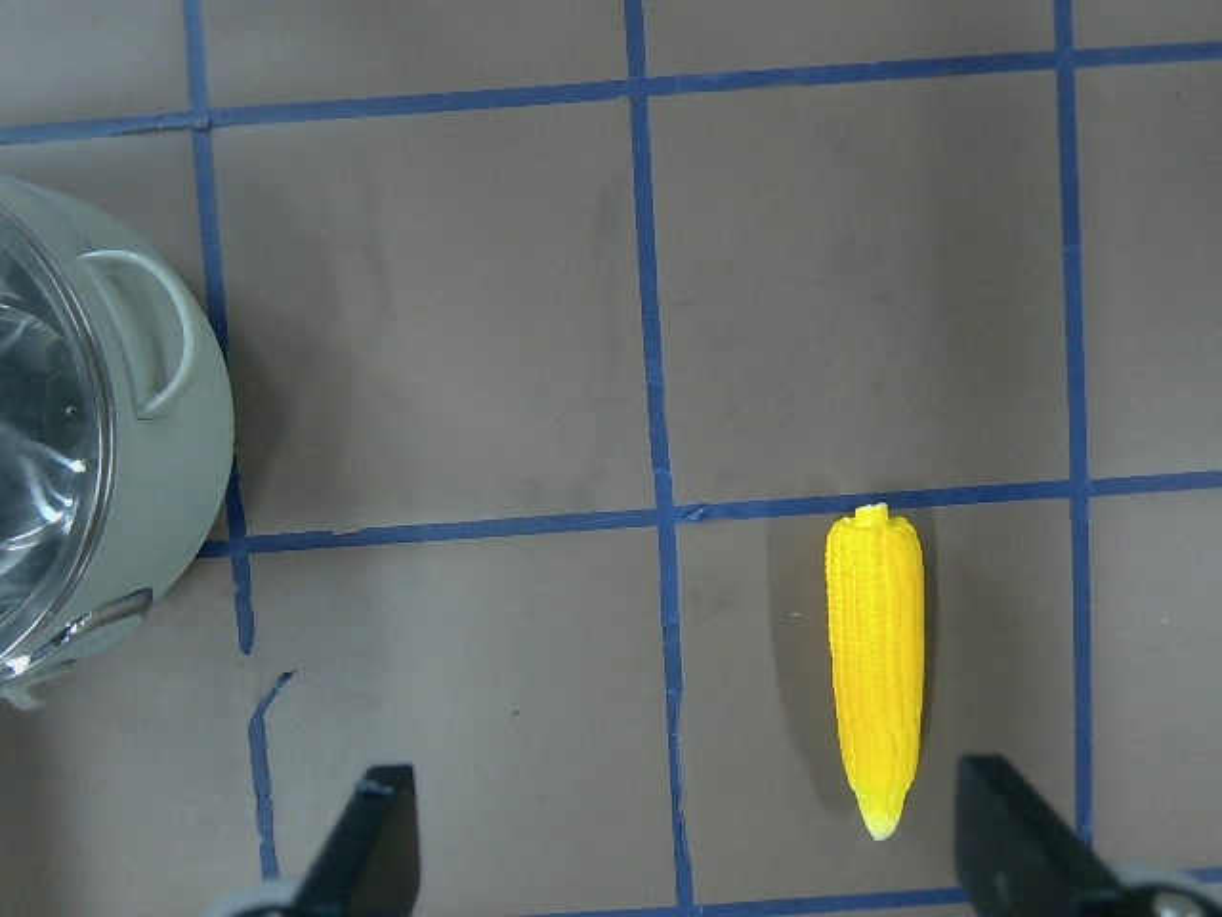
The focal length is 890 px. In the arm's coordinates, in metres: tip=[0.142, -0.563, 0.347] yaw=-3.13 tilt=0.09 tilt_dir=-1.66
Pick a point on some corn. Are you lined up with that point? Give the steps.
Corn: at (875, 577)
Spot straight below the gripper: (637, 553)
Offset right in the picture ≈ 0.123 m
Offset up in the picture ≈ -0.010 m
Picture right, in the arm's axes = (cos(yaw), sin(yaw)) = (cos(-3.13), sin(-3.13)) = (-1.000, -0.012)
Picture up, in the arm's axes = (-sin(yaw), cos(yaw)) = (0.012, -1.000)
Move = offset right × picture right + offset up × picture up = 0.123 × (-1.000, -0.012) + (-0.010) × (0.012, -1.000) = (-0.123, 0.009) m
New position = tip + move = (0.142, -0.563) + (-0.123, 0.009) = (0.019, -0.554) m
Length of the move = √((-0.123)² + 0.009²) = 0.123 m
Lined up (within 0.02 m)? 0.123 ≥ 0.02, so no
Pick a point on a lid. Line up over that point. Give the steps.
Lid: at (52, 396)
Spot straight below the gripper: (637, 553)
Offset right in the picture ≈ -0.302 m
Offset up in the picture ≈ 0.093 m
Picture right, in the arm's axes = (cos(yaw), sin(yaw)) = (cos(-3.13), sin(-3.13)) = (-1.000, -0.012)
Picture up, in the arm's axes = (-sin(yaw), cos(yaw)) = (0.012, -1.000)
Move = offset right × picture right + offset up × picture up = -0.302 × (-1.000, -0.012) + 0.093 × (0.012, -1.000) = (0.303, -0.089) m
New position = tip + move = (0.142, -0.563) + (0.303, -0.089) = (0.445, -0.652) m
Length of the move = √(0.303² + (-0.089)²) = 0.316 m
Already lined up (within 0.02 m)? 0.316 ≥ 0.02, so no
